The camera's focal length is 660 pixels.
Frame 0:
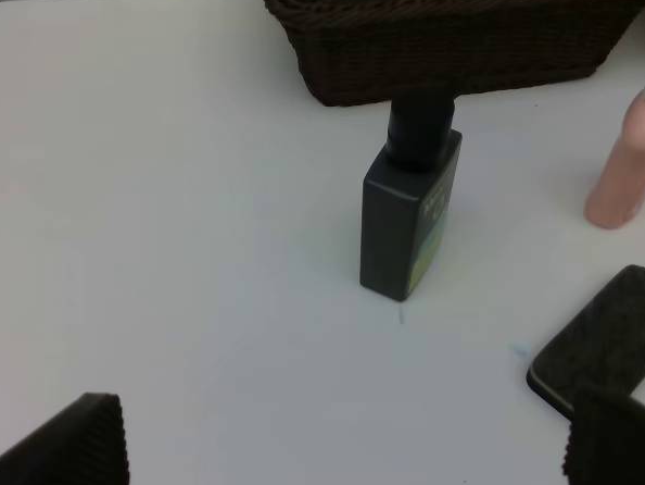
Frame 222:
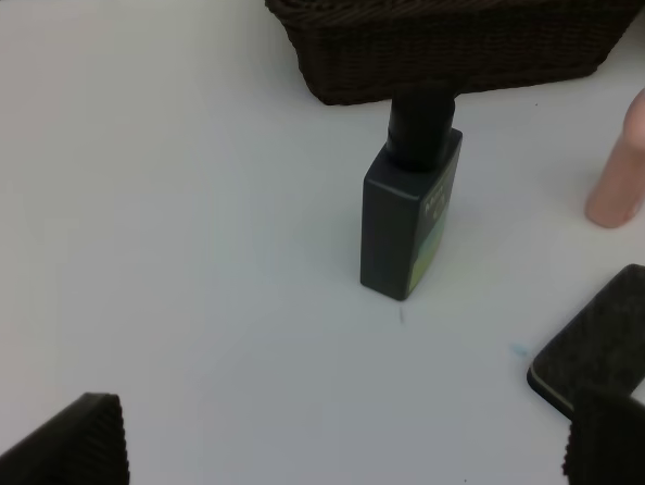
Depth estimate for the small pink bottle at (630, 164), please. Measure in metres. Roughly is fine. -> Approximately 0.41 m.
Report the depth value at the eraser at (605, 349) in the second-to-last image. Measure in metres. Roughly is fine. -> Approximately 0.39 m.
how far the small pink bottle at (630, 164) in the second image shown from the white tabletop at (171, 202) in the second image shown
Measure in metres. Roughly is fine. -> Approximately 0.31 m.
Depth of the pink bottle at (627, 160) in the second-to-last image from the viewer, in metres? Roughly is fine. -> Approximately 0.41 m.
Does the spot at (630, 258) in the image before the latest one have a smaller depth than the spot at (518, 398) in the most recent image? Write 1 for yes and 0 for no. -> 0
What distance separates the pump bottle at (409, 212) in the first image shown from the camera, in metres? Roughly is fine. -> Approximately 0.35 m.
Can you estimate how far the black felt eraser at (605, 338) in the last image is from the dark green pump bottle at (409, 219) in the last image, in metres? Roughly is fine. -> Approximately 0.14 m.
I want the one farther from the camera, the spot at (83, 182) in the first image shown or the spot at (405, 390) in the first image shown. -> The spot at (83, 182) in the first image shown.
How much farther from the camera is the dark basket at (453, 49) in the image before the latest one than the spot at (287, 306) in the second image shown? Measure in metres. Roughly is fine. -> 0.07 m.
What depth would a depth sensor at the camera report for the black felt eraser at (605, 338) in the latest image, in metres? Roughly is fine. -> Approximately 0.39 m.
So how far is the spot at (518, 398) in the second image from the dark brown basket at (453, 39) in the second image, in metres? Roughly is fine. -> Approximately 0.26 m.
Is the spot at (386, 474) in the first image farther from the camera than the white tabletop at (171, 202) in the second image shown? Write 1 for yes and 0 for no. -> 0
